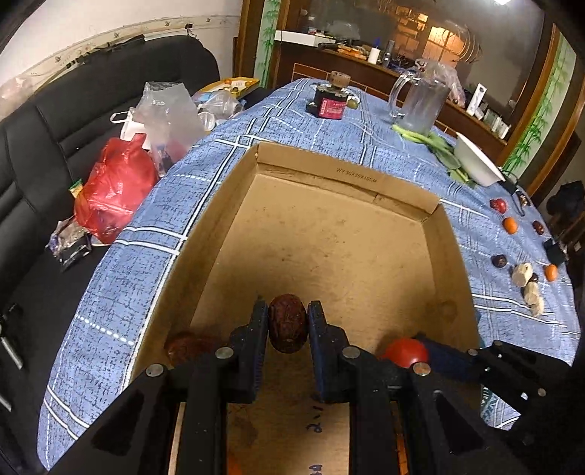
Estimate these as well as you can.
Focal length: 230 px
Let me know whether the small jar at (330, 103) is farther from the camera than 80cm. nope
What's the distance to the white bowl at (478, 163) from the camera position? roughly 32.4cm
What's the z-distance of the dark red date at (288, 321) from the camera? roughly 10.6cm
